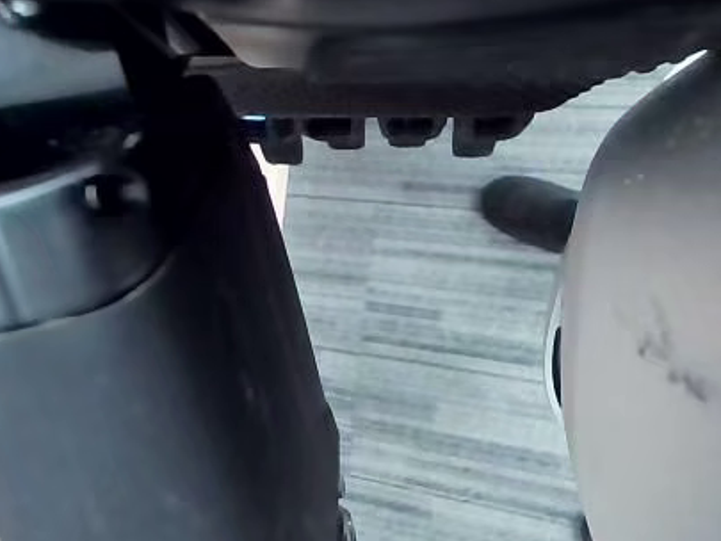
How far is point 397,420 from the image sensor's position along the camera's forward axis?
588mm

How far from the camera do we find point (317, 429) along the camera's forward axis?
0.245 feet

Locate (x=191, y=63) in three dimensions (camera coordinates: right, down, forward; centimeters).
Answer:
(-1.9, -2.4, 5.9)

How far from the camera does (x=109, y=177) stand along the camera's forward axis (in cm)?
4.6

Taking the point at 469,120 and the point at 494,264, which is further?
the point at 494,264

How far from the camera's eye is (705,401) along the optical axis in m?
0.077

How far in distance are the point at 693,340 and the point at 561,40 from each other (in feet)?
0.154

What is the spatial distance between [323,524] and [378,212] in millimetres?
523

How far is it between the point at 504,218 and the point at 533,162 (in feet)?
0.202

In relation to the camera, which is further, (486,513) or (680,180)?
(486,513)

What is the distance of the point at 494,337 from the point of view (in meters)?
0.555

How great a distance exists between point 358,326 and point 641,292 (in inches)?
20.44

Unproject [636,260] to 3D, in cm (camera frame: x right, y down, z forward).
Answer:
(4.3, -0.2, 8.6)

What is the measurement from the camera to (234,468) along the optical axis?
5.9cm

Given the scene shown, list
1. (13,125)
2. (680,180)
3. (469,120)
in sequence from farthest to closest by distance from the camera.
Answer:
1. (469,120)
2. (680,180)
3. (13,125)

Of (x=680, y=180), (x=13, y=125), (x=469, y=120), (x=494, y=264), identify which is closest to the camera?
(x=13, y=125)

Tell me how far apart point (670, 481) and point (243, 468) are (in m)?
0.066

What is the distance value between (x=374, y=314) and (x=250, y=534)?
53.1 cm

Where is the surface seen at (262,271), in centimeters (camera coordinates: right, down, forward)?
(-1.2, 0.0, 6.3)

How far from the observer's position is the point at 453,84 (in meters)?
0.074

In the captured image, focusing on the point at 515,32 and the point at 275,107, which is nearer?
the point at 515,32

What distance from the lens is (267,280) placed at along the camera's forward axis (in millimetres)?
64

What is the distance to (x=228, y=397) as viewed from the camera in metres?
0.058
